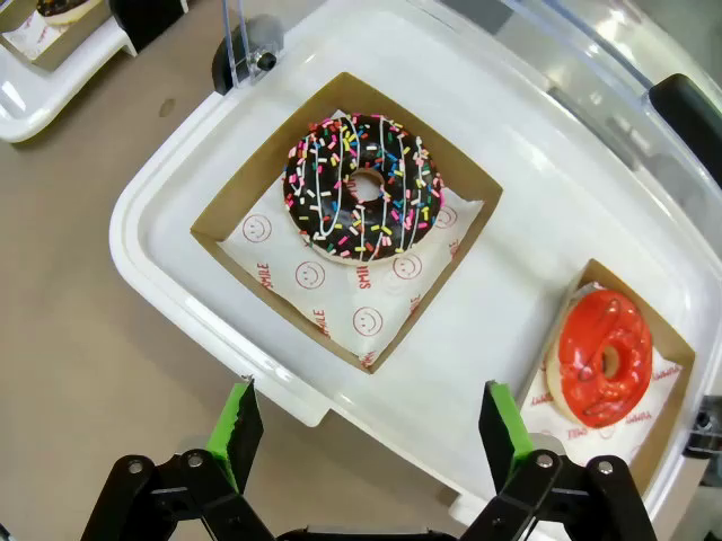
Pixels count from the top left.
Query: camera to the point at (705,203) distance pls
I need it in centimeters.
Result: 27.7 centimeters
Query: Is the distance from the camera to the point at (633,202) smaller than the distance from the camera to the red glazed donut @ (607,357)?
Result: no
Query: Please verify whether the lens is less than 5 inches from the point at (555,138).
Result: no
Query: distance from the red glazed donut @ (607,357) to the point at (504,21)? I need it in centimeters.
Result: 27.0 centimeters
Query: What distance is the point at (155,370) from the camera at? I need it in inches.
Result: 9.1 inches
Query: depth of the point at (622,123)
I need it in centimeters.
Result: 27.2 centimeters
